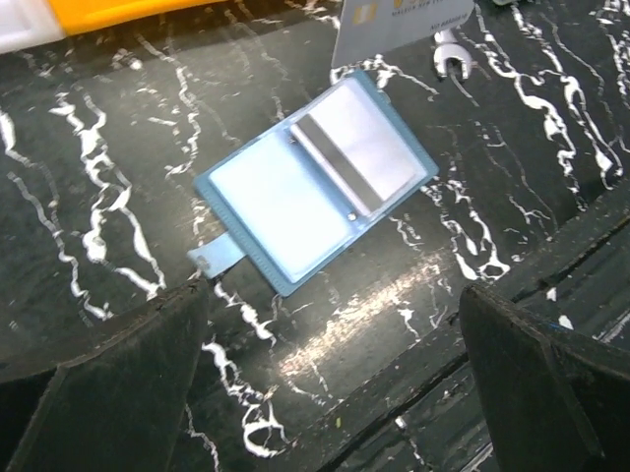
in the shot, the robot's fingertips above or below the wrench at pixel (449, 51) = Below
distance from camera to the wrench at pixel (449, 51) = 35.7 cm
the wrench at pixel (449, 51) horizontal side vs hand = Right
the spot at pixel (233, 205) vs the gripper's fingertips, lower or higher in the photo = Higher
